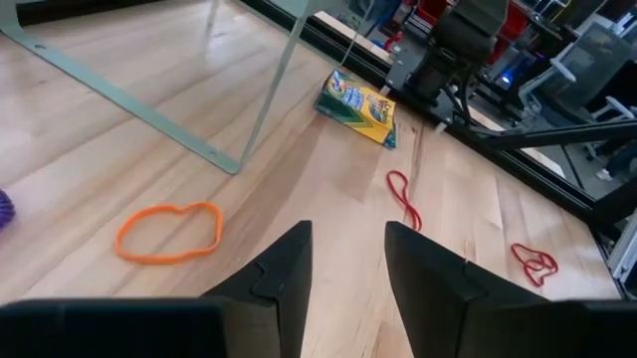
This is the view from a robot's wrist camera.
Tell the distance of the fingers tips to the purple coil seen at (x=7, y=210). Roughly is fine. Tell me briefly. Answer: It measures 8 inches.
From the tips of the fingers, how far is it to the Crayola crayon box seen at (x=350, y=102)? Roughly is fine. Tell me briefly. Answer: It measures 12 inches.
